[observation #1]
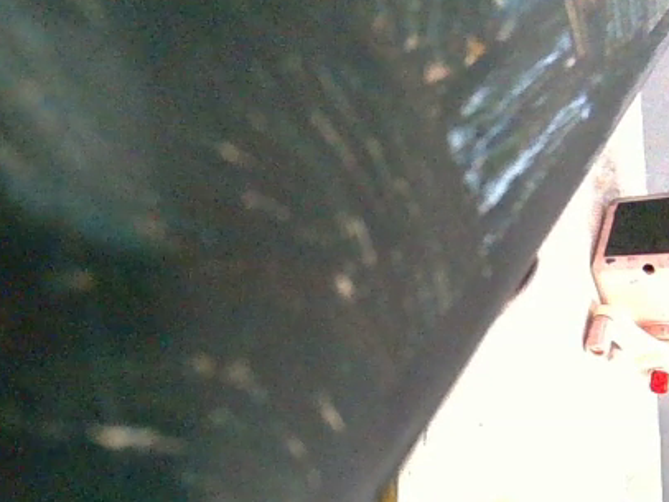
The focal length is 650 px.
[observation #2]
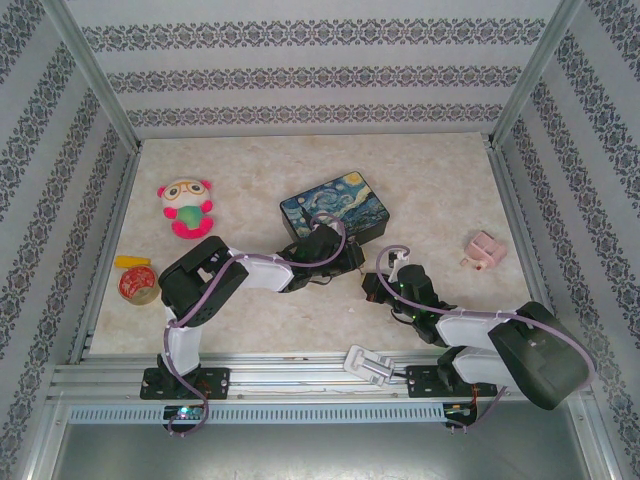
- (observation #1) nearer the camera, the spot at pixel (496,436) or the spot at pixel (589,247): spot at pixel (496,436)
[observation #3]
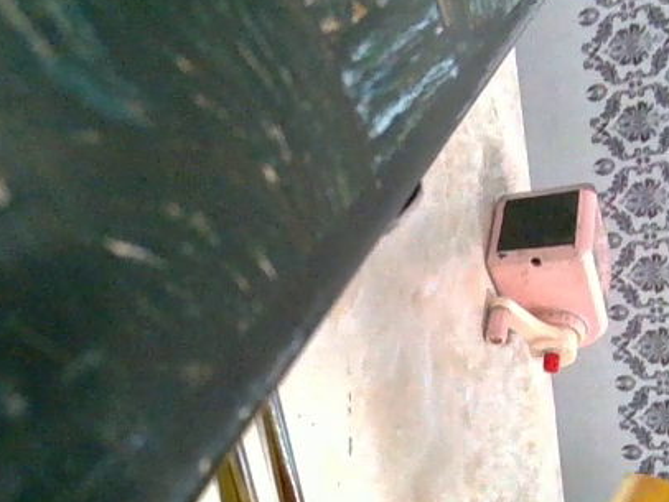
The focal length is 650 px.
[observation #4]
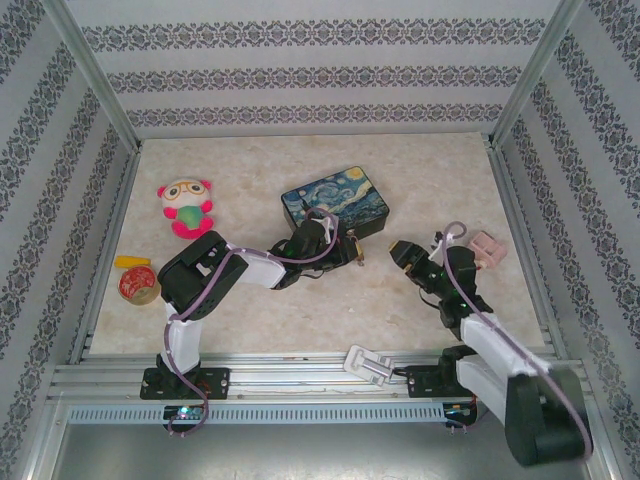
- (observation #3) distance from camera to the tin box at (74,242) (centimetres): 4.4
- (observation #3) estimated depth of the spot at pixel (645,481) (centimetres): 16.0
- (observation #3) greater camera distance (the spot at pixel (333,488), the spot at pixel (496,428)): spot at pixel (496,428)
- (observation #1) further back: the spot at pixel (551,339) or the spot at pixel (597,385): spot at pixel (597,385)
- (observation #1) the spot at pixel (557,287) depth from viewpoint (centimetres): 30.5
